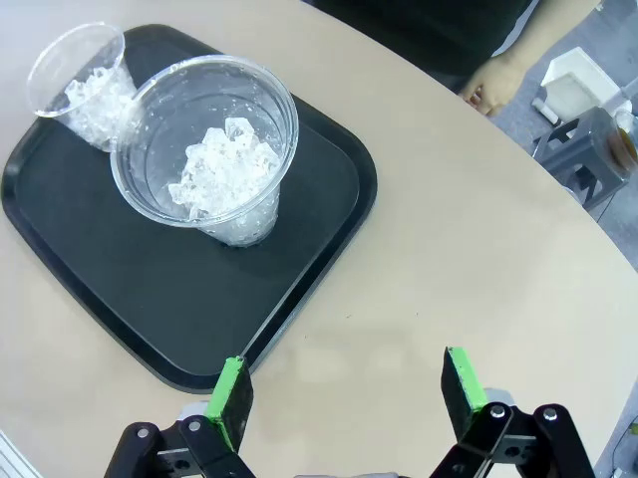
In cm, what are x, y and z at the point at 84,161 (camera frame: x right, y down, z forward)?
(-23.5, -9.2, 31.7)

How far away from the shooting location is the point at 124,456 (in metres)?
0.078

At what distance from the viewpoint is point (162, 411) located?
10.67 inches

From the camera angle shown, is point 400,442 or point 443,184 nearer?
point 400,442

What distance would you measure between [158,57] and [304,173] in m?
0.221

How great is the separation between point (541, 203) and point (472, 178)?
0.258ft

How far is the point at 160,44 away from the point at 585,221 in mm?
496

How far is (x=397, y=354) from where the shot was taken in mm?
277

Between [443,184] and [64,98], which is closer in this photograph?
[64,98]

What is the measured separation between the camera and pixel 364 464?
25.9 cm

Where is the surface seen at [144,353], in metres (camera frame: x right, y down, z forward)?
(-0.142, 0.087, 0.279)

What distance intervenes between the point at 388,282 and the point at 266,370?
4.75 inches

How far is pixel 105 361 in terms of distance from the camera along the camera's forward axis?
11.04 inches

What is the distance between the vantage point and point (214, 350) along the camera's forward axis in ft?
0.918

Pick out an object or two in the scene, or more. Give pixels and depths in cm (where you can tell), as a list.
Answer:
- taller cup [214,165]
- tray [224,309]: 28.6 cm

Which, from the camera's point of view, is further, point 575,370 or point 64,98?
point 575,370

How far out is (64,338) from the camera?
285mm

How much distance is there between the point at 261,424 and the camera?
268 mm
